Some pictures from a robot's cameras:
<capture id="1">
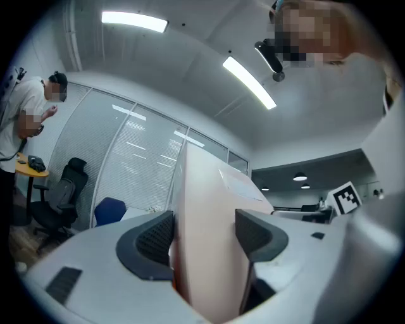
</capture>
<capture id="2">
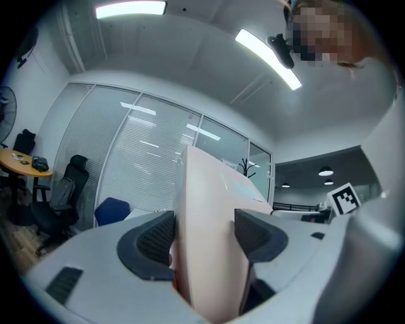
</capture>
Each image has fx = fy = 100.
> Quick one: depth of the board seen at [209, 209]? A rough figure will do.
about 97 mm
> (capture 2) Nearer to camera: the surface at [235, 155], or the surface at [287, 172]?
the surface at [235, 155]
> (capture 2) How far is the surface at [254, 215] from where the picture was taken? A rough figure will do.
about 67 mm
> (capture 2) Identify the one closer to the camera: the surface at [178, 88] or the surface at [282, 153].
the surface at [178, 88]
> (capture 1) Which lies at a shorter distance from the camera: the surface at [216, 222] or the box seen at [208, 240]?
the box seen at [208, 240]
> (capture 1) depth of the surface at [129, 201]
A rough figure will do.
about 1064 mm
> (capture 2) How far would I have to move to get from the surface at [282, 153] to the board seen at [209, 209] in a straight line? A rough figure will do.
about 2692 mm
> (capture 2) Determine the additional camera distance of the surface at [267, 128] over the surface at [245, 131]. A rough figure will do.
about 392 mm
